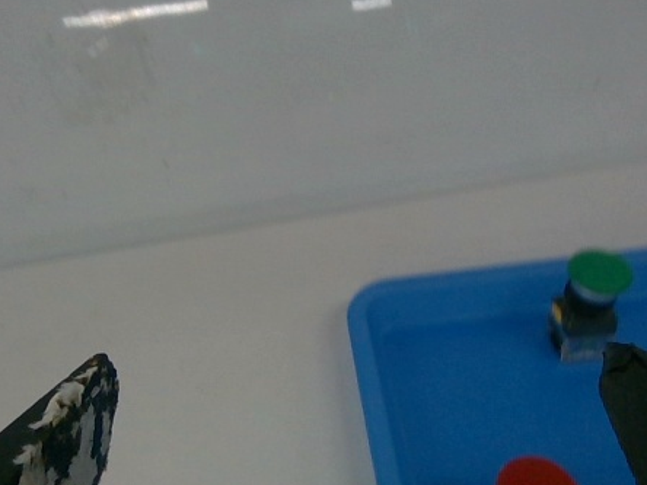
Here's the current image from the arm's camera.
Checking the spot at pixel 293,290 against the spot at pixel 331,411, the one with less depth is the spot at pixel 331,411.
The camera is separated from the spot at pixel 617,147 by 59.7 cm.
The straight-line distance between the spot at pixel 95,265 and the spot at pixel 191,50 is 20.3 cm.
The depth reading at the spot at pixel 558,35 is 53.5 cm.
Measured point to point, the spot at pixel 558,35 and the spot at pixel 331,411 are 39.4 cm apart.
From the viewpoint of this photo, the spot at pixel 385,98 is 53.0 cm away.
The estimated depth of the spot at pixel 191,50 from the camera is 48.3 cm.
